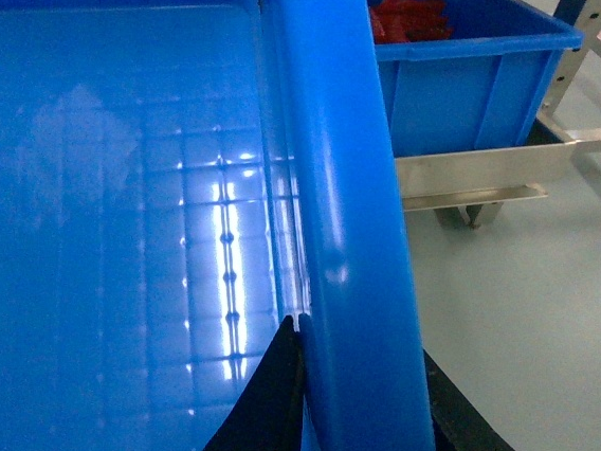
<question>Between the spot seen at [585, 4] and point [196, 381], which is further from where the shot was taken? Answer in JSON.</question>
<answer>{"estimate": "spot seen at [585, 4]"}</answer>
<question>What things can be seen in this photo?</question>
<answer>Blue bins, something red, a metal shelf, the floor, dark gripper tips</answer>
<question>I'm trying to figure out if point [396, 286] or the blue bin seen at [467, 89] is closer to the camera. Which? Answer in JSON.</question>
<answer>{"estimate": "point [396, 286]"}</answer>
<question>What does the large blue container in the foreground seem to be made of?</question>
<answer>Plastic</answer>
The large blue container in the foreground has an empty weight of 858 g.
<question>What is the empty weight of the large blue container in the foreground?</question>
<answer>858 g</answer>
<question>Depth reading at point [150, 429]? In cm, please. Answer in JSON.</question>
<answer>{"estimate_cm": 19}</answer>
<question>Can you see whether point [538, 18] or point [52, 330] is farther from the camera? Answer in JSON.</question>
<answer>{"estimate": "point [538, 18]"}</answer>
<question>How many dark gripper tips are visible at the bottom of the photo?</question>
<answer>Two</answer>
